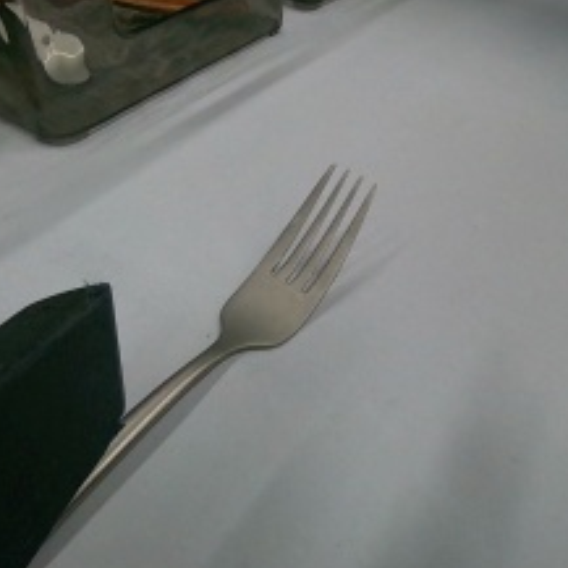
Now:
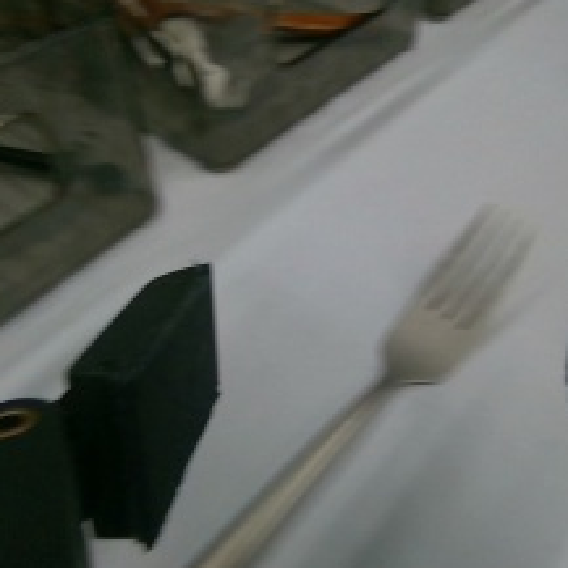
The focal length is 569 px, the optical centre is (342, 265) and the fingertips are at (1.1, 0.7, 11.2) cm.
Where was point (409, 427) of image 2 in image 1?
[241, 393]
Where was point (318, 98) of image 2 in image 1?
[172, 75]
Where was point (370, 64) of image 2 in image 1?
[232, 46]
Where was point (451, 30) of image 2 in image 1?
[319, 19]
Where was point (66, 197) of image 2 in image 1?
out of view
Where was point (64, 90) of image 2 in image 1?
out of view
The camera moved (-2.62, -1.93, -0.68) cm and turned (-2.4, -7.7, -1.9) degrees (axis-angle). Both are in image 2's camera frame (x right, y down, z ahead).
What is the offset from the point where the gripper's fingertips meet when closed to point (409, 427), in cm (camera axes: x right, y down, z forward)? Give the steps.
In image 1: (241, 393)
Lens distortion: small
Without the rotation = (241, 393) rotated by (2.4, 7.7, 1.9) degrees = (315, 364)
Parallax in x = 315 − 409 = -94 px
Pixels from centre = 315 − 342 = -27 px
Depth = (focal length × move right − pixels from centre × move ahead) ÷ parallax = (569 × (-2.62) − (-27) × (-0.68)) ÷ (-94) = (-1490.78 − 18.36) ÷ (-94) = -1509.14 ÷ (-94) = 16.1 cm
Right of the camera = (x − centre x) × depth ÷ focal length = (409 − 342) × 16.1 ÷ 569 = 1.9 cm
Down from the camera = (y − centre y) × depth ÷ focal length = (427 − 265) × 16.1 ÷ 569 = 4.6 cm
From the fingertips = (right, down, depth) − fingertips = (1.9, 4.6, 16.1) − (1.1, 0.7, 11.2) = (0.8, 3.9, 4.9) cm
Between the fingers? no
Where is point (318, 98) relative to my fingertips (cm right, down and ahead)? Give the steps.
In image 1: (172, 75)
Lens distortion: small
Without the rotation = (172, 75) rotated by (2.4, 7.7, 1.9) degrees = (257, 50)
Parallax in x = 257 − 318 = -61 px
Pixels from centre = 257 − 342 = -85 px
Depth = (focal length × move right − pixels from centre × move ahead) ÷ parallax = (569 × (-2.62) − (-85) × (-0.68)) ÷ (-61) = (-1490.78 − 57.8) ÷ (-61) = -1548.58 ÷ (-61) = 25.4 cm
Right of the camera = (x − centre x) × depth ÷ focal length = (318 − 342) × 25.4 ÷ 569 = -1.1 cm
Down from the camera = (y − centre y) × depth ÷ focal length = (98 − 265) × 25.4 ÷ 569 = -7.5 cm
From the fingertips = (right, down, depth) − fingertips = (-1.1, -7.5, 25.4) − (1.1, 0.7, 11.2) = (-2.2, -8.2, 14.2) cm
Between the fingers? no
